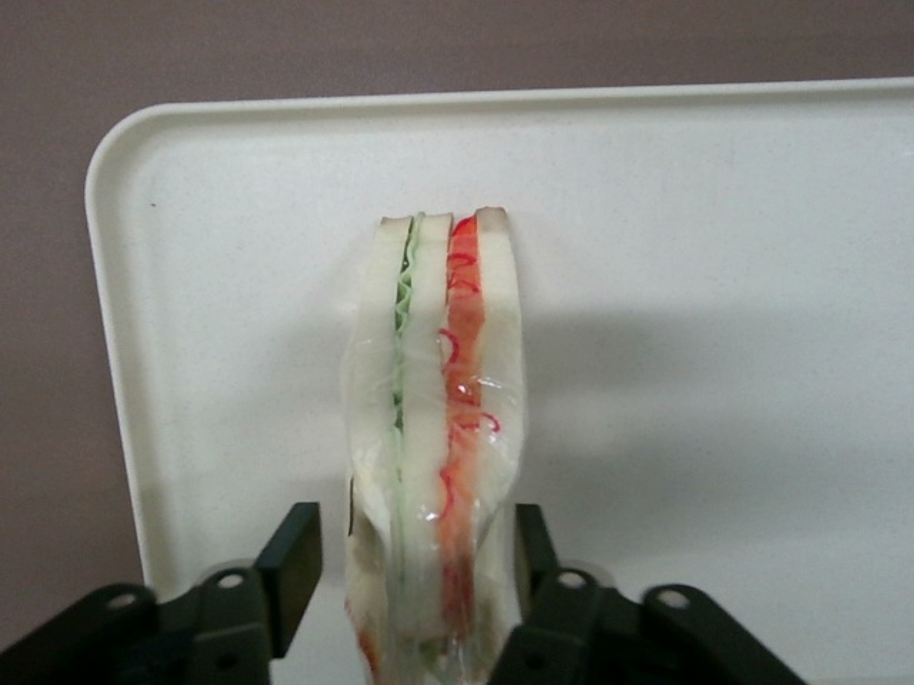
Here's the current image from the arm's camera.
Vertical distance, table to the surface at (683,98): 0.0 cm
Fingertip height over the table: 6.0 cm
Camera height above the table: 21.3 cm
